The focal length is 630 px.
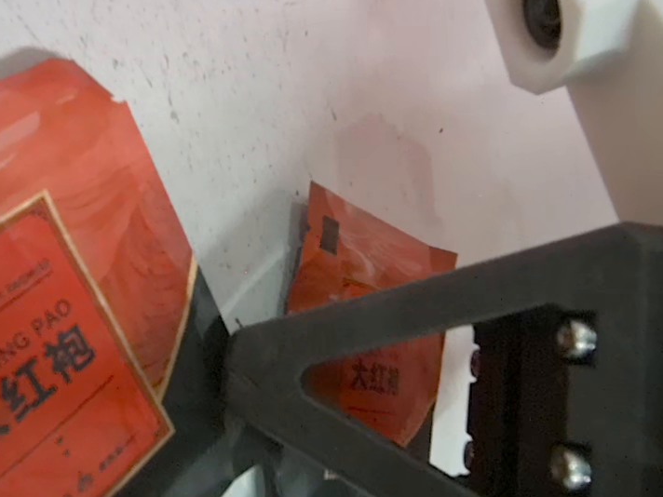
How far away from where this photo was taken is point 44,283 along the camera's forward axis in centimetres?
10.0

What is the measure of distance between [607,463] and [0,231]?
0.357 ft

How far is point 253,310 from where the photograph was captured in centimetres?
15.1

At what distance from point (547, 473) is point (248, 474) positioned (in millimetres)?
65

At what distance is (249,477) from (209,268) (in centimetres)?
4.9

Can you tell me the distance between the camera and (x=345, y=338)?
12.5 centimetres

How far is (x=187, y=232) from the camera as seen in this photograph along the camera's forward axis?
0.440 feet

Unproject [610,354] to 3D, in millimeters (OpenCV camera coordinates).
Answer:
(47, 17, 120)

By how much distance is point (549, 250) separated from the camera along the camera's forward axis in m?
0.124

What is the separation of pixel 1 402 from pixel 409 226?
14.3cm

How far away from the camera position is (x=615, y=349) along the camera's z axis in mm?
119

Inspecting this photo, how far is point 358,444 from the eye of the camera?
11.9 cm

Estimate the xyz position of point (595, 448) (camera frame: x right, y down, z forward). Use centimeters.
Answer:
(4.4, 3.3, 11.9)

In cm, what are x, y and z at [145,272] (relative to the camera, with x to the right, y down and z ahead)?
(-3.6, 0.4, 11.7)

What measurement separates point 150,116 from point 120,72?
1.0 centimetres

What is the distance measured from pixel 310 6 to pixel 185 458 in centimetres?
11.4

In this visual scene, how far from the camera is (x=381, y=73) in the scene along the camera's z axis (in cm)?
19.9

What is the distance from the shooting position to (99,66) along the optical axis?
116 millimetres
